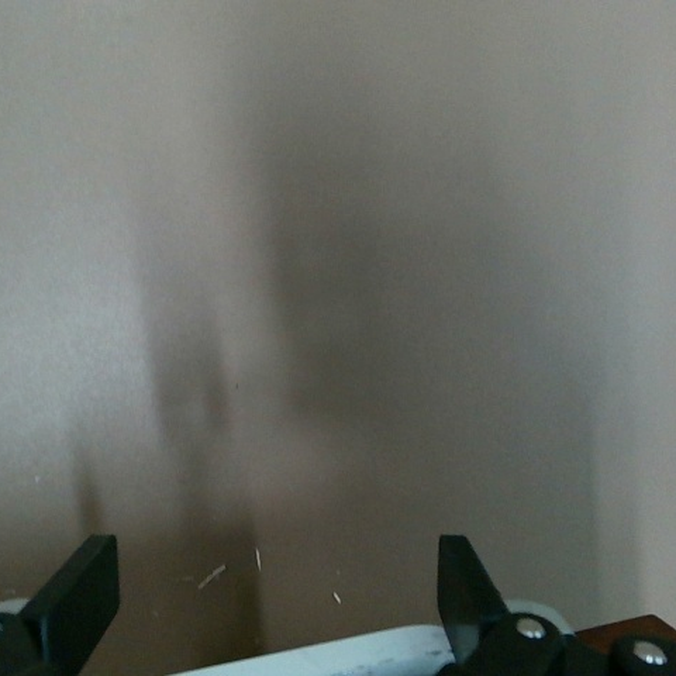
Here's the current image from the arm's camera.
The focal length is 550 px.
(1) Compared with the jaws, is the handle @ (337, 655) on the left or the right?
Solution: Right
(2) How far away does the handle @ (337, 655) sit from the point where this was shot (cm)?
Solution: 13.4 centimeters
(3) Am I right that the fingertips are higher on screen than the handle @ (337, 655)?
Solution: Yes
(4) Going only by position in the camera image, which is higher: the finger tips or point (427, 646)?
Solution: The finger tips
